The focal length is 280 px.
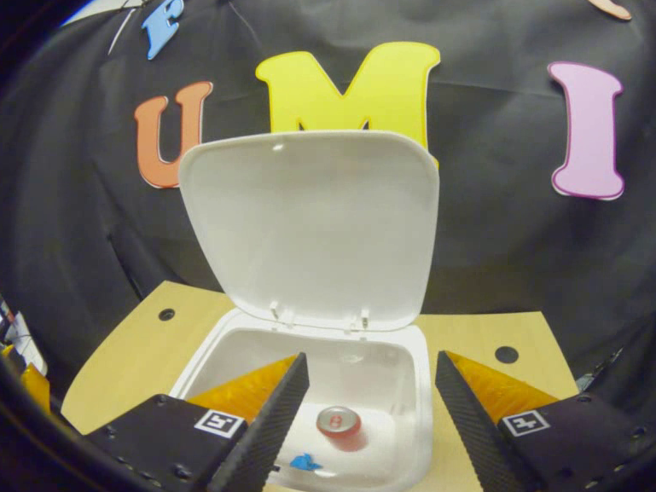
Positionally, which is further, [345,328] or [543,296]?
[543,296]

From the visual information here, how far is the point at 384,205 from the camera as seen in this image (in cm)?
16.8

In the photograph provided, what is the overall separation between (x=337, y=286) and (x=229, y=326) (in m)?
0.13

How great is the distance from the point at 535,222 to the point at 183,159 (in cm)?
53.3

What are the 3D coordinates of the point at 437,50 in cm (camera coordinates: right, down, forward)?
(16.9, -38.6, 32.1)

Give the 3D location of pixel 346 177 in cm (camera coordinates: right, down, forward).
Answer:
(1.1, -4.7, 16.2)

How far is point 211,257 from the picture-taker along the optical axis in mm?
230

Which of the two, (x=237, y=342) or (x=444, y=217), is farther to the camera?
(x=444, y=217)

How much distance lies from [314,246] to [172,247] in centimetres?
66.8

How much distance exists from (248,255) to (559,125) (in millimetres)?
515

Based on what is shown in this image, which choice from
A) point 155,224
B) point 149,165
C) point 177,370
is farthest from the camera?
point 155,224

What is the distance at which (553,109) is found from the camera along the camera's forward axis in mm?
280

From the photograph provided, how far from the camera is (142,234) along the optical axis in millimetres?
722

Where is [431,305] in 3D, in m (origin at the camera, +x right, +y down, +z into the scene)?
(0.232, 0.157, 0.575)

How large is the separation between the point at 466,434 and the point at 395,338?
0.16 metres

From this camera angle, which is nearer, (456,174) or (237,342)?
(237,342)

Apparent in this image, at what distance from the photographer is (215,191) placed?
185 mm

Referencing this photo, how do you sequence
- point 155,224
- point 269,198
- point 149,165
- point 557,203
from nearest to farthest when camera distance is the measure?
point 269,198
point 557,203
point 149,165
point 155,224

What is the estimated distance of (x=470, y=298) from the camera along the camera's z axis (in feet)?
1.76

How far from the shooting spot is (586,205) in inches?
12.81

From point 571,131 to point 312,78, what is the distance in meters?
0.48

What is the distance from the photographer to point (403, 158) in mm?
145

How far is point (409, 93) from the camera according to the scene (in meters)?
0.38
